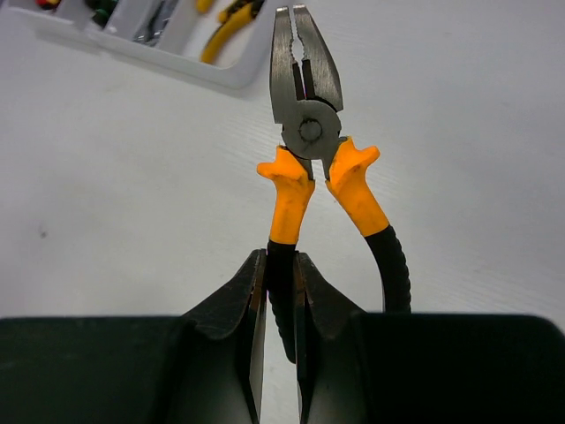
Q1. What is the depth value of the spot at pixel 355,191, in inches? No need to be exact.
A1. 5 in

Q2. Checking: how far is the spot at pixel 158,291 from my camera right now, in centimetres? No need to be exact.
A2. 34 cm

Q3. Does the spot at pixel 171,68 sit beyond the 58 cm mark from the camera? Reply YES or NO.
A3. NO

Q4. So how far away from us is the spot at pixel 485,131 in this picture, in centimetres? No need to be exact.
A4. 28 cm

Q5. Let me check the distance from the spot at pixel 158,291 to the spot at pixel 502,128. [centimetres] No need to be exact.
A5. 34 cm

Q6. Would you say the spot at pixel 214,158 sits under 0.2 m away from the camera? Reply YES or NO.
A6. NO

